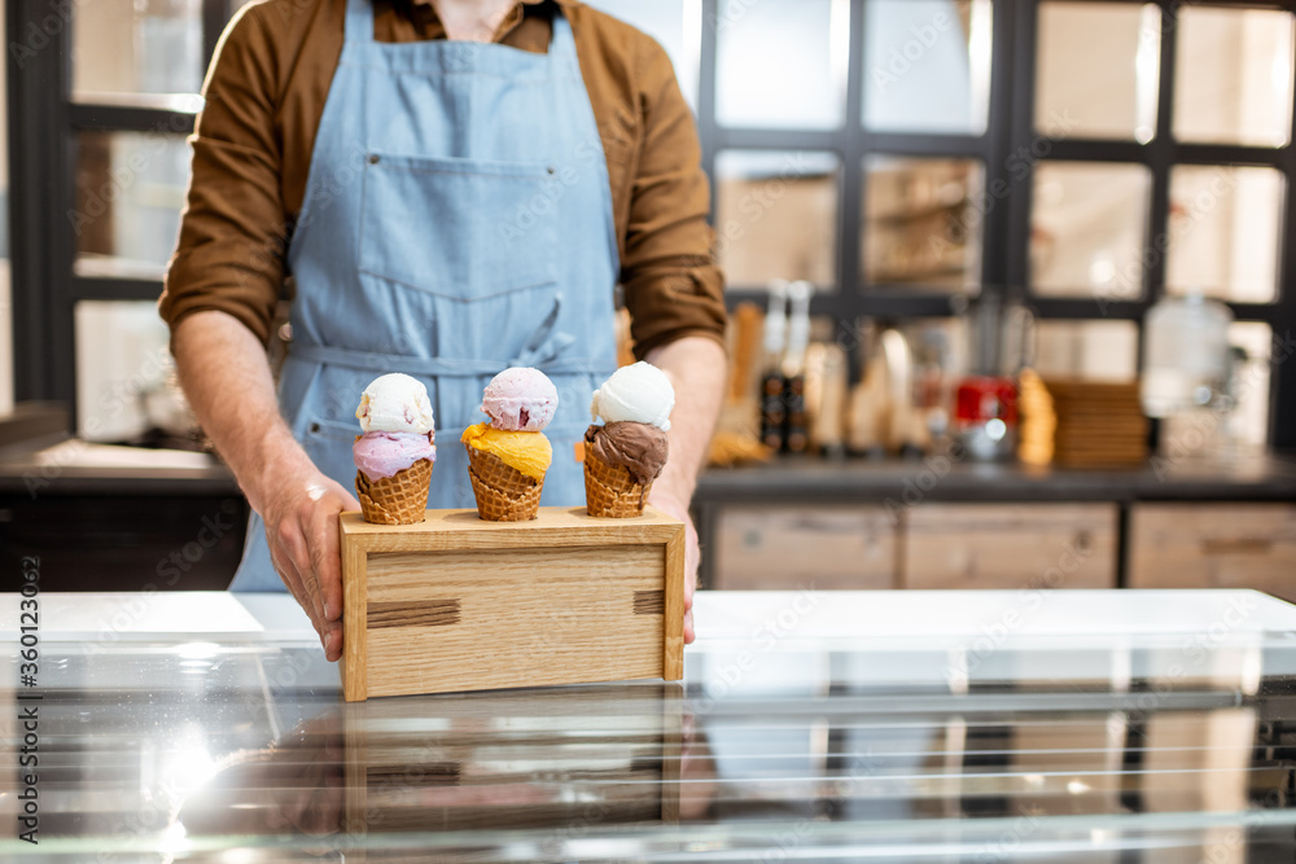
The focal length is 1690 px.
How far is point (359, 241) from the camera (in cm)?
204.4
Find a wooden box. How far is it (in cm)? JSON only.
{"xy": [508, 601], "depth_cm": 150.0}
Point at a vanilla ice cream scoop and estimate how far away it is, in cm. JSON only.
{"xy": [635, 397], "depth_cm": 155.7}
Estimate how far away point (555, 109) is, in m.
2.131
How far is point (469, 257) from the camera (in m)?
2.068
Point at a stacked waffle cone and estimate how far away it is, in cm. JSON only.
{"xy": [394, 451], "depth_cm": 149.3}
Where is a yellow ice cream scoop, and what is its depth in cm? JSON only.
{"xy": [513, 448], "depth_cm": 153.1}
